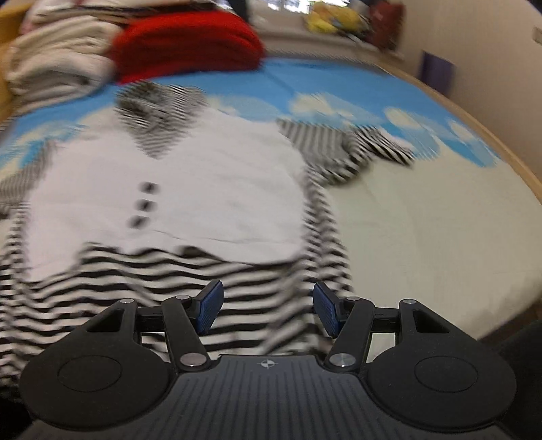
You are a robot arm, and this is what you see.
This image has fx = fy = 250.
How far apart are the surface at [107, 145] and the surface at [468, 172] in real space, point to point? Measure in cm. About 82.8 cm
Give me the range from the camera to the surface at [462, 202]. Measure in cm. About 39.7 cm
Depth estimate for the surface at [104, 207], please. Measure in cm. About 30.6 cm
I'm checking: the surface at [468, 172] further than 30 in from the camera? No
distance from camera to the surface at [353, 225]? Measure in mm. About 334 mm
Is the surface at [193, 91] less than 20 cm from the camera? No
